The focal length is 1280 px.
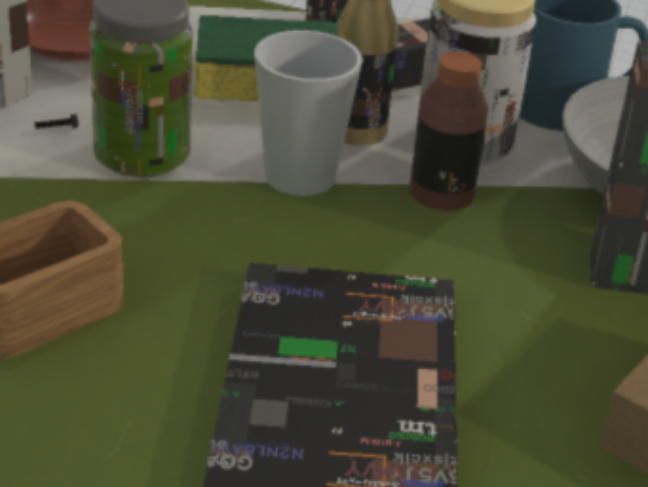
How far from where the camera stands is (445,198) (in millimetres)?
933

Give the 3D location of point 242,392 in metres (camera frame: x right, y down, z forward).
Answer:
(-0.045, 0.085, 0.755)

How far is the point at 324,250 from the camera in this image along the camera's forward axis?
893mm

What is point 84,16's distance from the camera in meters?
1.13

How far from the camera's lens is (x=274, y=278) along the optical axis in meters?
0.84

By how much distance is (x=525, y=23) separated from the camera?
93.1 cm

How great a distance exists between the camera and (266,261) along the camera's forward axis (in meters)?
0.88

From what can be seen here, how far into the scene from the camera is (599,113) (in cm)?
101.0

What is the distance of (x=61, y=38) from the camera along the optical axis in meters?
1.10

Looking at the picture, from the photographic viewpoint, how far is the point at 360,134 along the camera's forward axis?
997mm
